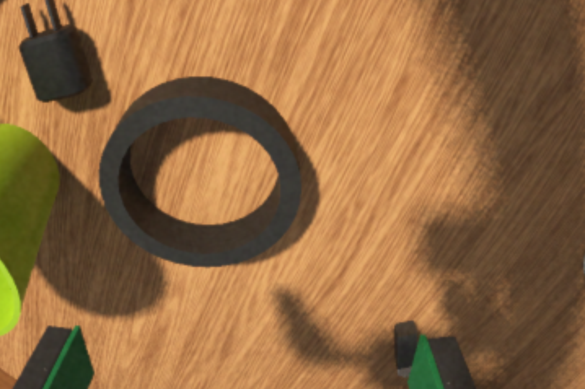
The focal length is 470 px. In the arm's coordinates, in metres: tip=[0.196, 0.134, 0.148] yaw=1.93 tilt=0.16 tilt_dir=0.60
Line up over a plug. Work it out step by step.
Plug: at (54, 57)
Where the gripper would land: (253, 131)
Offset right in the picture: about -0.085 m
Offset up in the picture: about 0.048 m
Picture right, in the arm's axes = (cos(yaw), sin(yaw)) = (cos(1.93), sin(1.93)) = (-0.352, 0.936)
Picture up, in the arm's axes = (-sin(yaw), cos(yaw)) = (-0.936, -0.352)
Move = offset right * picture right + offset up * picture up = -0.085 * (-0.352, 0.936) + 0.048 * (-0.936, -0.352) = (-0.015, -0.096) m
Target = tip + move = (0.196, 0.134) + (-0.015, -0.096) = (0.181, 0.038) m
Length of the move = sqrt((-0.015)^2 + (-0.096)^2) = 0.097 m
Already lined up (within 0.02 m)? 0.097 >= 0.02, so no
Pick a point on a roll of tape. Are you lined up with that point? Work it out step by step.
Roll of tape: at (188, 235)
Where the gripper would land: (253, 131)
Offset right in the picture: about -0.037 m
Offset up in the picture: about -0.055 m
Picture right, in the arm's axes = (cos(yaw), sin(yaw)) = (cos(1.93), sin(1.93)) = (-0.352, 0.936)
Picture up, in the arm's axes = (-sin(yaw), cos(yaw)) = (-0.936, -0.352)
Move = offset right * picture right + offset up * picture up = -0.037 * (-0.352, 0.936) + (-0.055) * (-0.936, -0.352) = (0.065, -0.015) m
Target = tip + move = (0.196, 0.134) + (0.065, -0.015) = (0.261, 0.119) m
Length of the move = sqrt(0.065^2 + (-0.015)^2) = 0.067 m
Lined up (within 0.02 m)? 0.067 >= 0.02, so no
